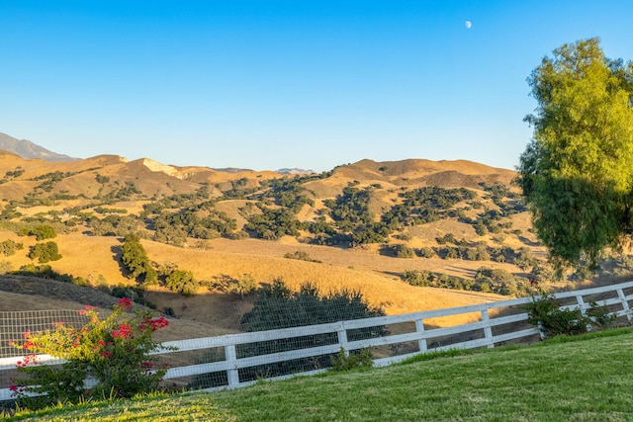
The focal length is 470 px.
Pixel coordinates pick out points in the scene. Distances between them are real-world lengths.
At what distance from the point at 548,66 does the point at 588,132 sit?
13.2 feet

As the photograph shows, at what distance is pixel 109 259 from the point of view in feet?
111

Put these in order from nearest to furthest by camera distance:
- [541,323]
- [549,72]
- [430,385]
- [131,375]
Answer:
[430,385] → [131,375] → [541,323] → [549,72]

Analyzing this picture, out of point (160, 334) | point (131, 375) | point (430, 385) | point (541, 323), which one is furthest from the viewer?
point (160, 334)

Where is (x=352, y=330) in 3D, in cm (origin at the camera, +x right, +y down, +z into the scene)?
(120, 397, 1545)

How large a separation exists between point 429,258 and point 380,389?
46418 mm

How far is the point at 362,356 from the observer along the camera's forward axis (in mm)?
9680

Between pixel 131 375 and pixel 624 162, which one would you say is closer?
pixel 131 375

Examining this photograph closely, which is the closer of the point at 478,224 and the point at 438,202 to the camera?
the point at 478,224

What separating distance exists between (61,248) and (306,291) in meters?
24.6

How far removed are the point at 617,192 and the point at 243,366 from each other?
1778 centimetres

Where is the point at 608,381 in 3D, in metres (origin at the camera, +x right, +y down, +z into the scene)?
(3.55, 2.08, 5.66)

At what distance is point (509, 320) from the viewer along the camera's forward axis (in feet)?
42.3

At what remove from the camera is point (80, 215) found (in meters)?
64.8

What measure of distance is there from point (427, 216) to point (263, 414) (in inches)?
2575

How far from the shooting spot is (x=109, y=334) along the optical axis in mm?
7477

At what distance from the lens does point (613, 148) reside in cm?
1933

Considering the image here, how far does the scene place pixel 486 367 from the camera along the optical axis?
7102 millimetres

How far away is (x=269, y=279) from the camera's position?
3141 cm

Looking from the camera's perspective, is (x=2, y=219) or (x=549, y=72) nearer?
(x=549, y=72)

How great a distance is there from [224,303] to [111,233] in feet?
104

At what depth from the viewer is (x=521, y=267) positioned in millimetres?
46750

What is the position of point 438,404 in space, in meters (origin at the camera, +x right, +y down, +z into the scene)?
(1.35, 2.14, 5.15)
